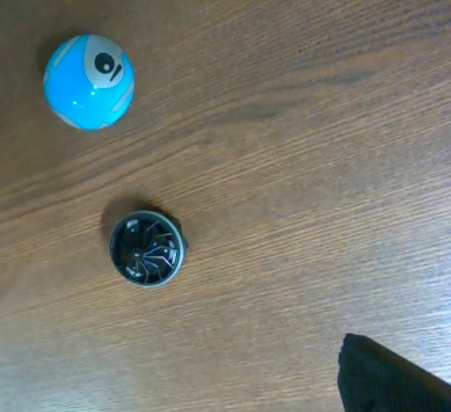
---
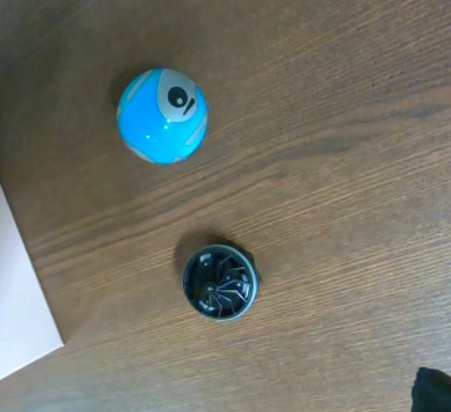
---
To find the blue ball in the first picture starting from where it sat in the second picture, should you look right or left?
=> left
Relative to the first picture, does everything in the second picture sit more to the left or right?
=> right
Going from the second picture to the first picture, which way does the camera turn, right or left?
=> right
